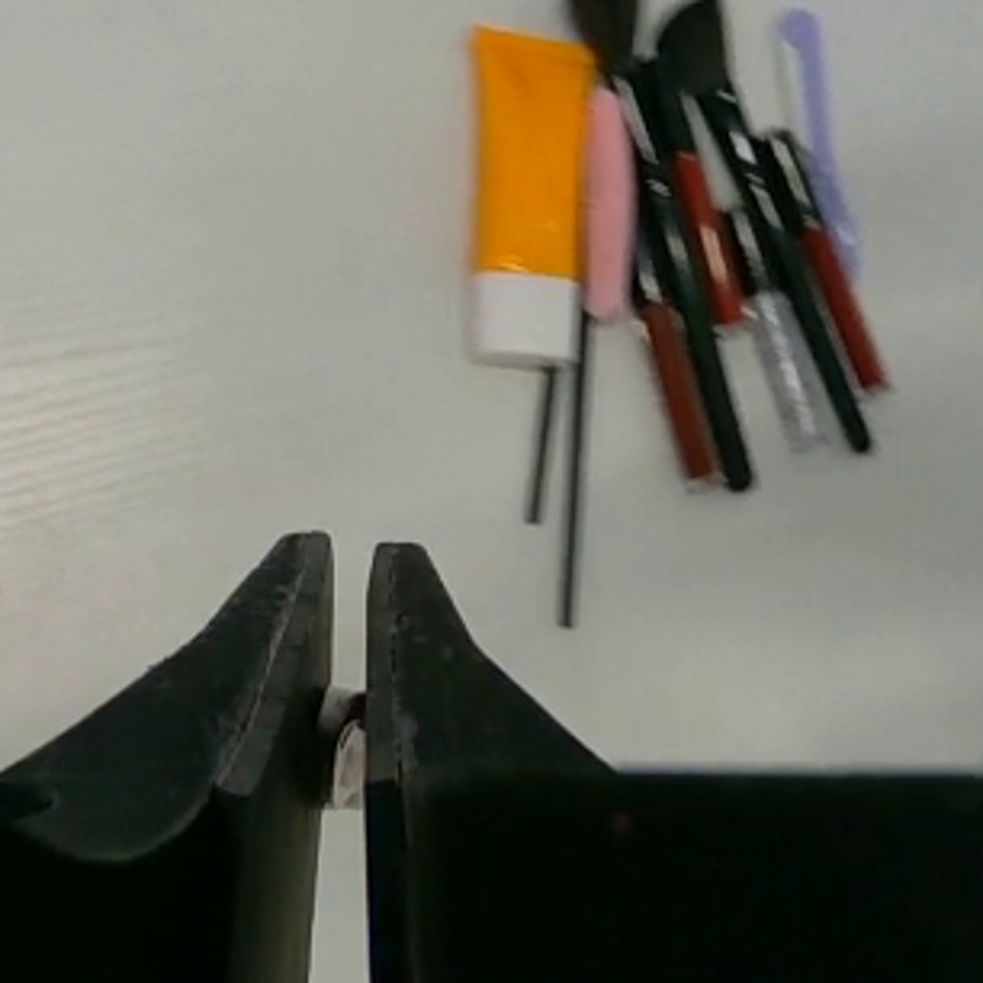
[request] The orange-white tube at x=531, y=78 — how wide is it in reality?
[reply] 3.5 cm
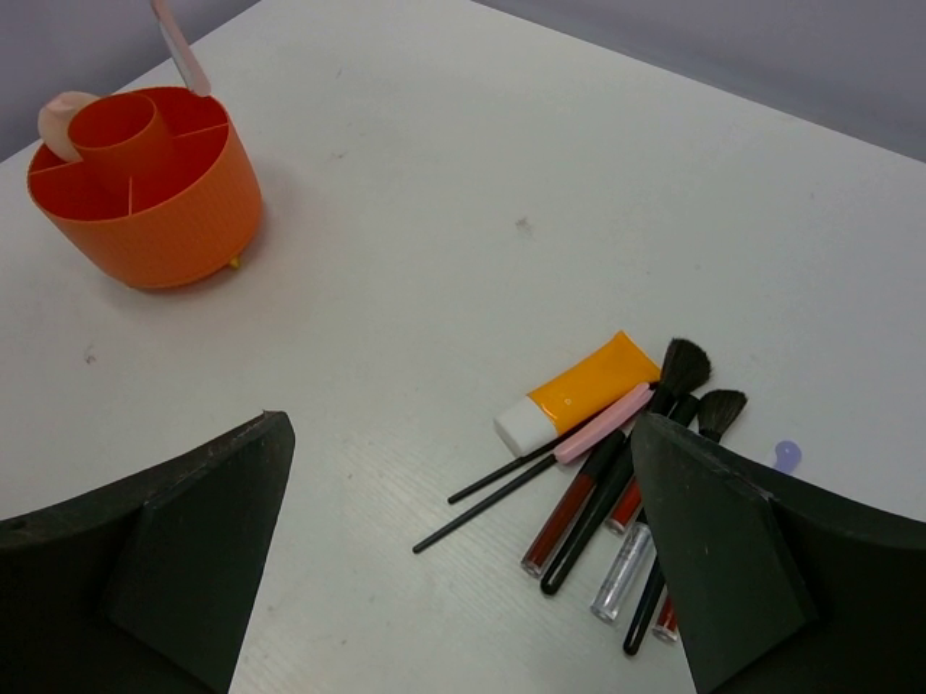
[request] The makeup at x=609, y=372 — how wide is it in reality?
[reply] 3.4 cm
